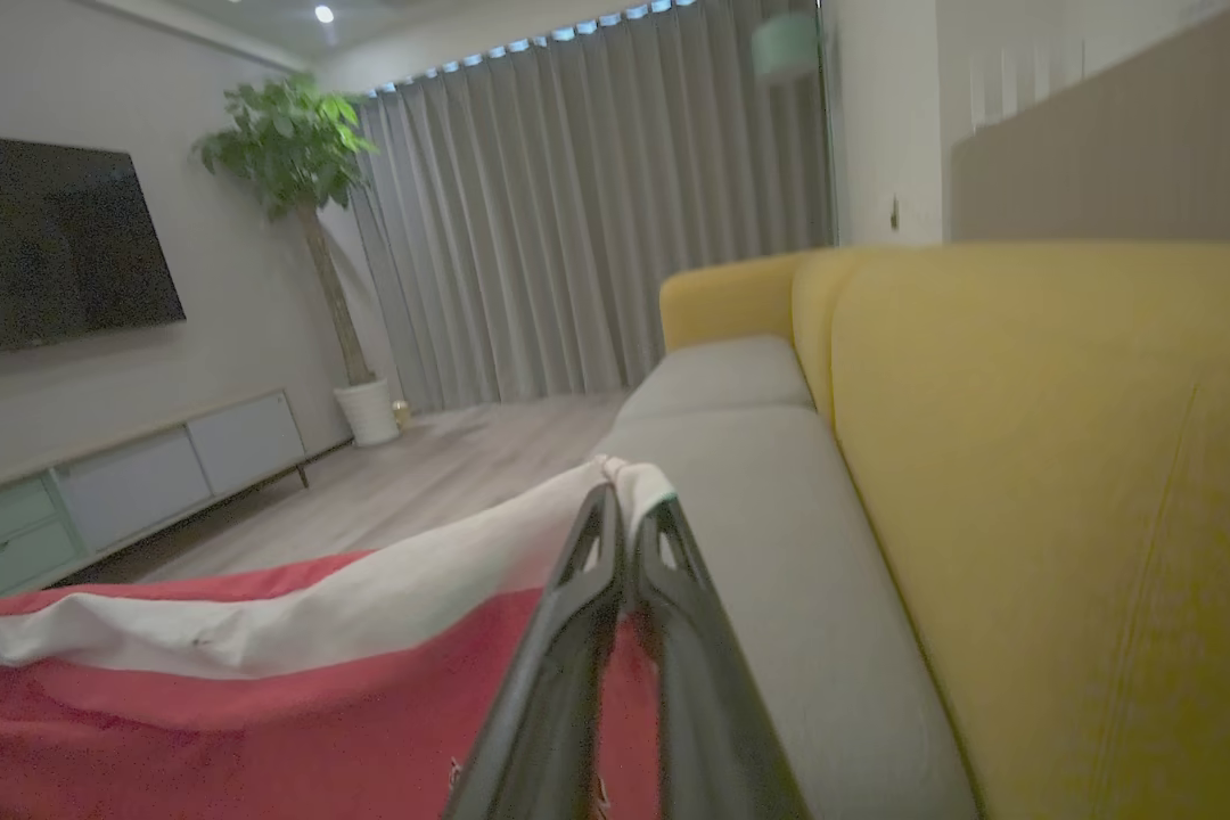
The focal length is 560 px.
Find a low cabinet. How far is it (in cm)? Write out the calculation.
Location: (100, 489)
Edges: (70, 456), (105, 555)
Span in pixels = √((105 - 70)² + (555 - 456)²) = 105 px
Real span ≈ 35.1 cm
Depth = focal length × real span / span in pixels = 560 × 35.1 / 105 = 187.2 cm
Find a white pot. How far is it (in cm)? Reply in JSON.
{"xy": [368, 412], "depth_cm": 334.8}
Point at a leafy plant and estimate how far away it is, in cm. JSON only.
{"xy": [294, 148], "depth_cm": 284.2}
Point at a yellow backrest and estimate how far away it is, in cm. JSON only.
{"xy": [1091, 513], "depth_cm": 30.8}
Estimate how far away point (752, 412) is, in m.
1.35
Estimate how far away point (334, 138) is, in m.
2.95
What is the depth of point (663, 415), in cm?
149.1
